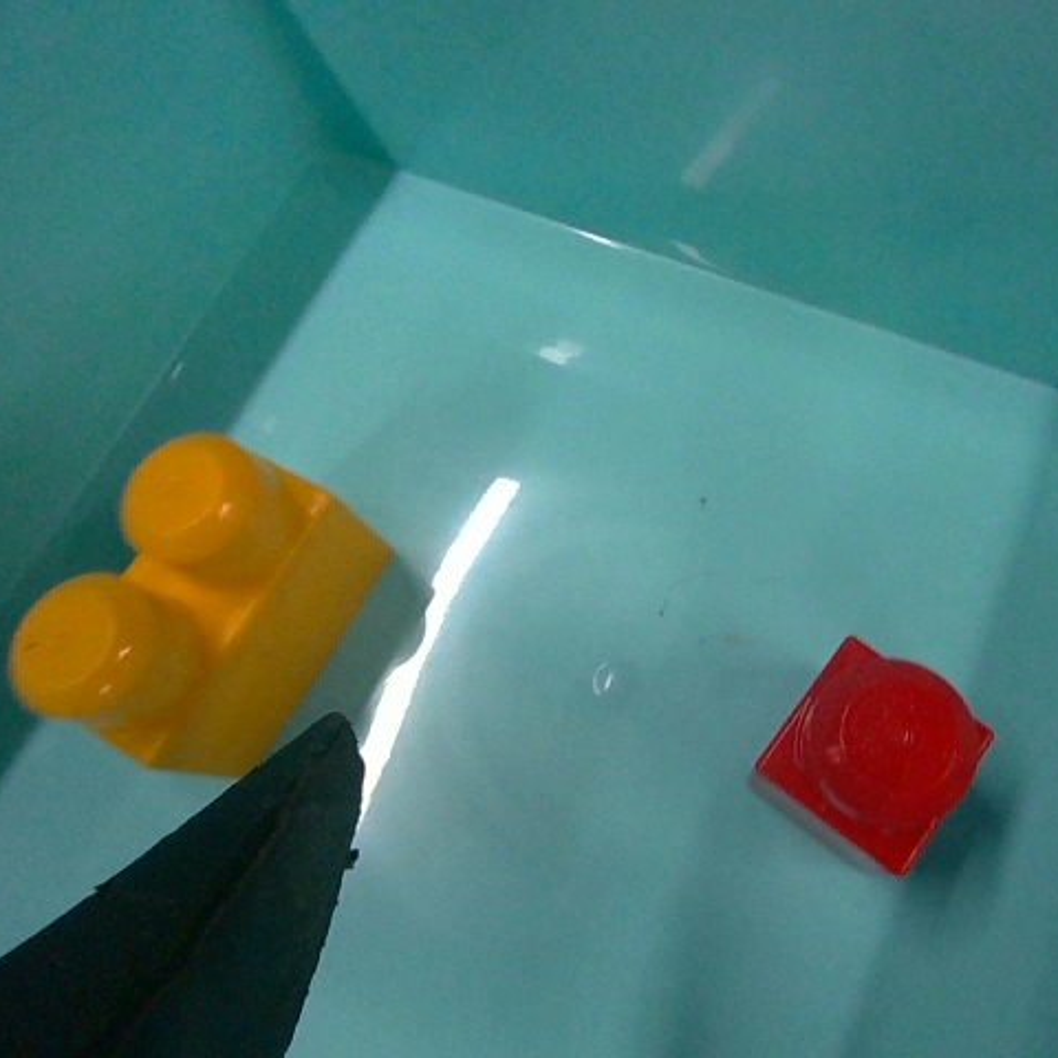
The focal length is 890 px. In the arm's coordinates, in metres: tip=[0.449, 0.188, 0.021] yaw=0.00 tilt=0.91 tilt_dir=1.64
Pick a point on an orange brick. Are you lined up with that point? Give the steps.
Orange brick: pixel (197, 594)
Where the gripper would land if it went straight down: (722, 821)
Error right in the picture: about -0.097 m
Error up in the picture: about 0.037 m
Picture right, in the arm's axes = (cos(yaw), sin(yaw)) = (cos(0.00), sin(0.00)) = (1.000, 0.000)
Picture up, in the arm's axes = (-sin(yaw), cos(yaw)) = (0.000, 1.000)
Move = error right * picture right + error up * picture up = -0.097 * (1.000, 0.000) + 0.037 * (0.000, 1.000) = (-0.097, 0.037) m
New position = tip + move = (0.449, 0.188) + (-0.097, 0.037) = (0.352, 0.225) m
Distance to move = sqrt((-0.097)^2 + 0.037^2) = 0.104 m
Lined up (within 0.02 m)? 0.104 >= 0.02, so no
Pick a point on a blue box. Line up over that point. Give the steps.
Blue box: pixel (649, 439)
Where the gripper would land if it went straight down: (722, 821)
Error right in the picture: about -0.016 m
Error up in the picture: about 0.091 m
Picture right, in the arm's axes = (cos(yaw), sin(yaw)) = (cos(0.00), sin(0.00)) = (1.000, 0.000)
Picture up, in the arm's axes = (-sin(yaw), cos(yaw)) = (0.000, 1.000)
Move = error right * picture right + error up * picture up = -0.016 * (1.000, 0.000) + 0.091 * (0.000, 1.000) = (-0.016, 0.091) m
New position = tip + move = (0.449, 0.188) + (-0.016, 0.091) = (0.433, 0.279) m
Distance to move = sqrt((-0.016)^2 + 0.091^2) = 0.092 m
Lined up before moving (within 0.02 m)? 0.092 >= 0.02, so no
